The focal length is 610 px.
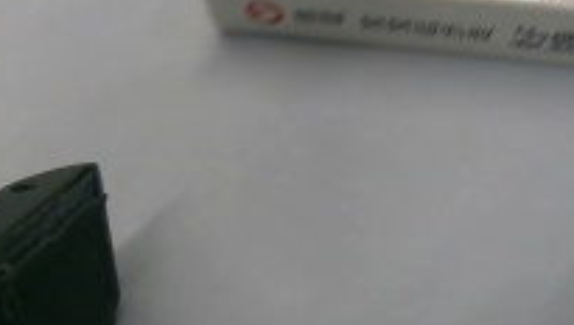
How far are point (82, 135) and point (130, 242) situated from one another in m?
0.023

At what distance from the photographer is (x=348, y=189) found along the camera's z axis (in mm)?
106

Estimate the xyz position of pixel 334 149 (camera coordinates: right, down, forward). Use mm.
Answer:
(9, -2, 109)

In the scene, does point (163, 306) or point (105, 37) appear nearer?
point (163, 306)

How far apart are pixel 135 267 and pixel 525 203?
0.219 ft

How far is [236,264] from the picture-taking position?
0.102 m

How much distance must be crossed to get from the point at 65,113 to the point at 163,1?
1.16 inches

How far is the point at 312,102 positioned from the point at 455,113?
26mm

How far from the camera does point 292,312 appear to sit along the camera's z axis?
0.098 metres

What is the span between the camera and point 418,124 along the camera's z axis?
0.359 ft

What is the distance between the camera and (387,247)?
10.0cm

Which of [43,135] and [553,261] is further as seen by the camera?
[43,135]

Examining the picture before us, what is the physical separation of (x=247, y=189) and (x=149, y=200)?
0.67 inches

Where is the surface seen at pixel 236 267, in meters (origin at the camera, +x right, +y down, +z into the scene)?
(-0.008, 0.017, 0.102)

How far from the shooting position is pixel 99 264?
85 millimetres

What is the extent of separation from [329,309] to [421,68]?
4.9 centimetres

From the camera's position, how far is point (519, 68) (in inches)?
4.41

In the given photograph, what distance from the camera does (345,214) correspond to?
104 mm

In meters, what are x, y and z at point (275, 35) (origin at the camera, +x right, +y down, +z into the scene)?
(-0.002, -0.025, 0.121)

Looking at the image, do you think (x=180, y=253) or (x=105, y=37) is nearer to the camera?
(x=180, y=253)

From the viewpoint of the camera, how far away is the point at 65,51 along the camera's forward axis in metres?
0.125
